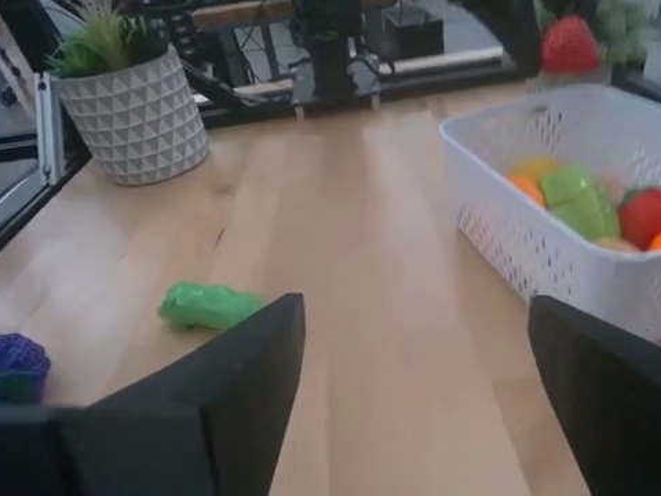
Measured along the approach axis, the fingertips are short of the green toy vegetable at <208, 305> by seventeen centimetres.
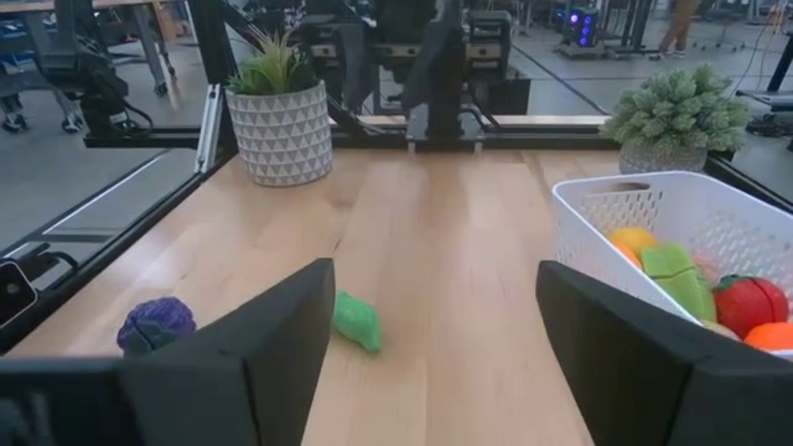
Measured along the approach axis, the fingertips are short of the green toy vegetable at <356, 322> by sixteen centimetres.
